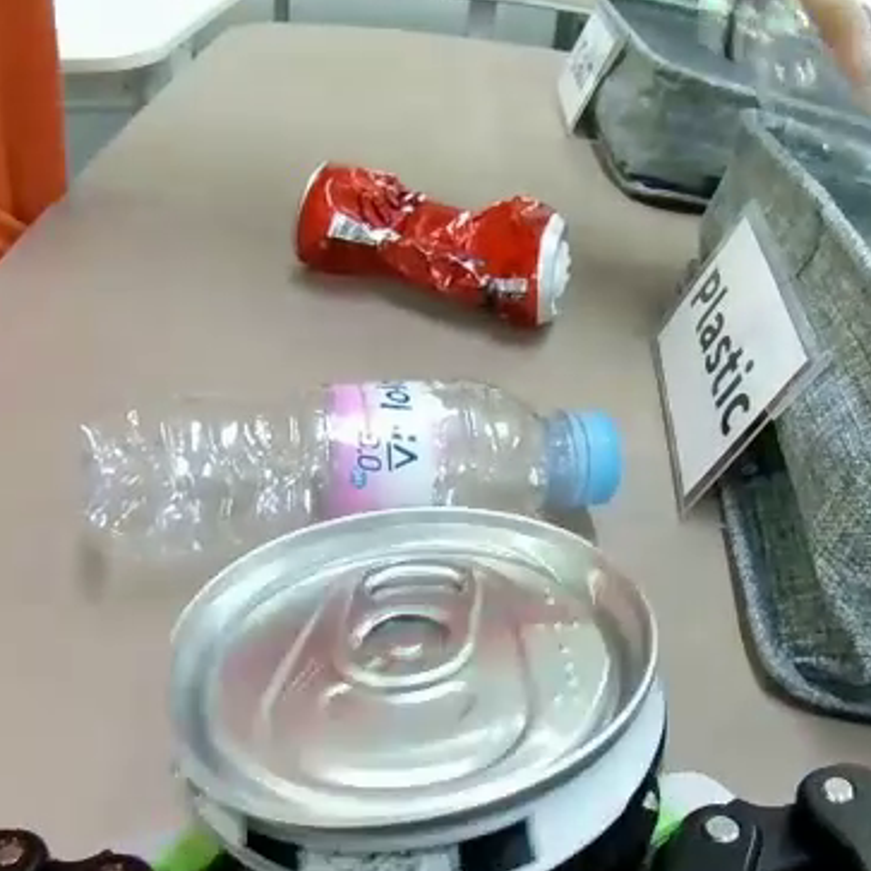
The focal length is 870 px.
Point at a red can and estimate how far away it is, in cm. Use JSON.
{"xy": [500, 260], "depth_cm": 37.4}
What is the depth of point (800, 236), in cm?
28.6
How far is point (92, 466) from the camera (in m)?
0.27
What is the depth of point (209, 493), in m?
0.27
